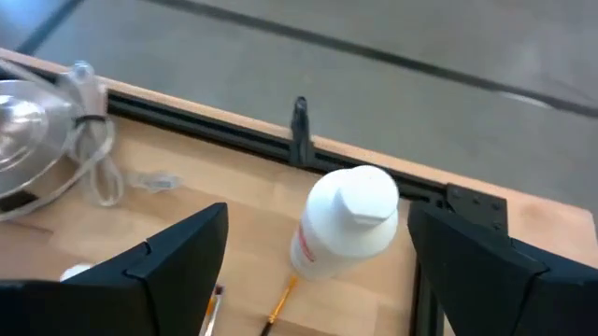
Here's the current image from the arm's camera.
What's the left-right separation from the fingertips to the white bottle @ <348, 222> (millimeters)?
12 mm right

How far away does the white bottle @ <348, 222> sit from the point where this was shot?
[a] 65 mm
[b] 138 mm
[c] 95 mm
b

